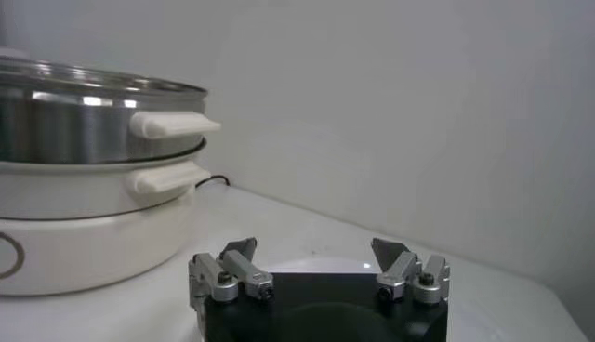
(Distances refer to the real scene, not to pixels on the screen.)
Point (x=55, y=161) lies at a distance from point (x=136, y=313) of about 16.7 cm.
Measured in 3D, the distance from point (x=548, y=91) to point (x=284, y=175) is 46.5 cm.
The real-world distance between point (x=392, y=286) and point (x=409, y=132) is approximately 43.8 cm.
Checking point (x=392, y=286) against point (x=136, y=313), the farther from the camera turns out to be point (x=136, y=313).
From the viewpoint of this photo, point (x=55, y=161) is 27.1 cm away.
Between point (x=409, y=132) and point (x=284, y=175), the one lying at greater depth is point (x=284, y=175).
